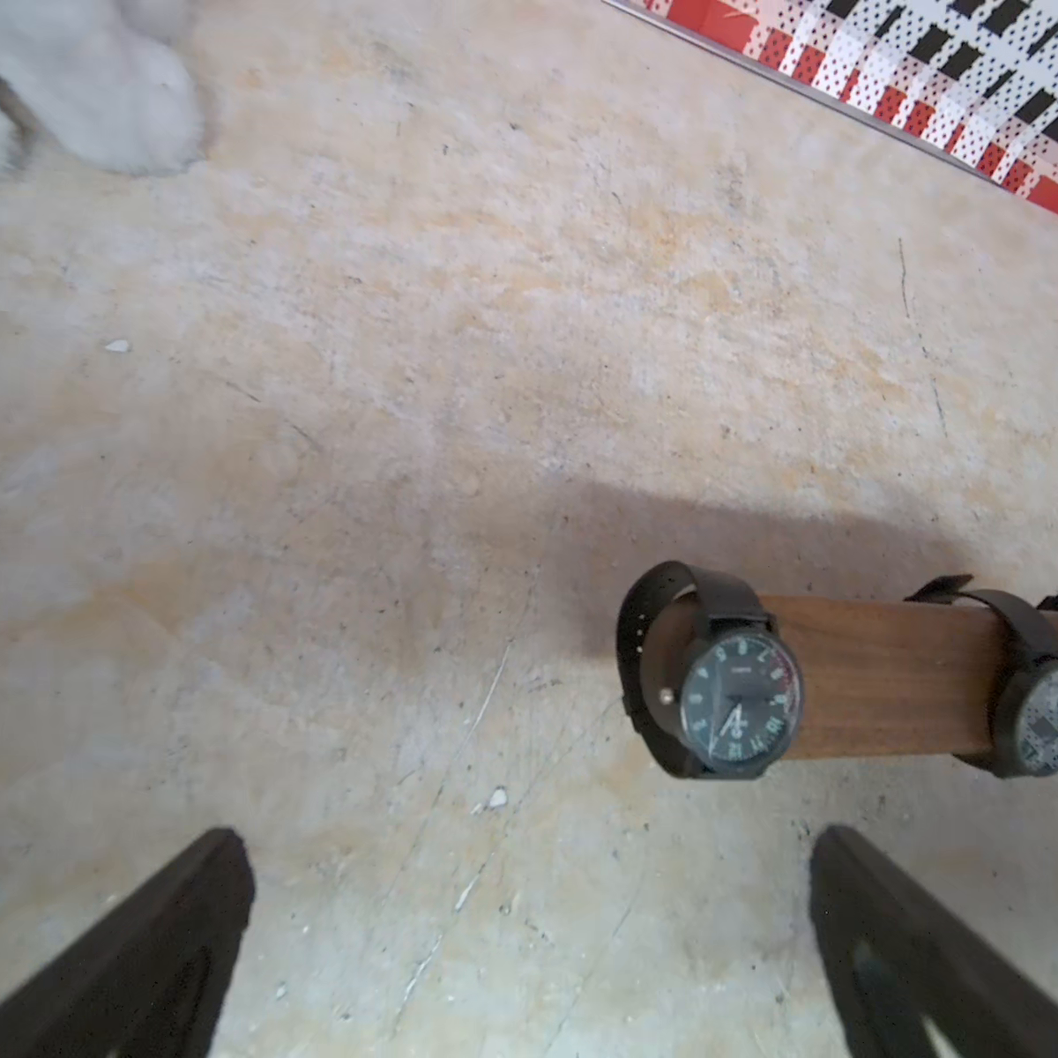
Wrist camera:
**Across the image, toward the black-strapped watch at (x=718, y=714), which way does the brown wooden stand at (x=900, y=666) need to go? Left or right?**
left

**Is the black-strapped watch narrow enough for fingers limited to a 5 in opening?**
yes

